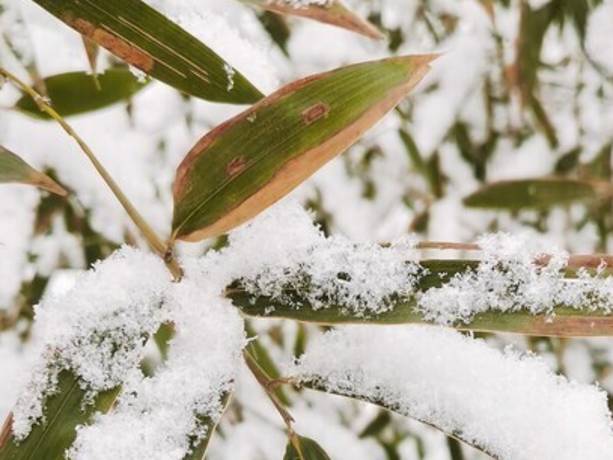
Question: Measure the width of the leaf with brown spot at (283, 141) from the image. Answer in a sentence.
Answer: A grasp on the leaf with brown spot at (283, 141) requires a jaw opening of about 0.6 in.

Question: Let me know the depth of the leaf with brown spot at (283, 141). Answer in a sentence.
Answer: Along the camera's viewing axis, the leaf with brown spot at (283, 141) is 10.7 in out.

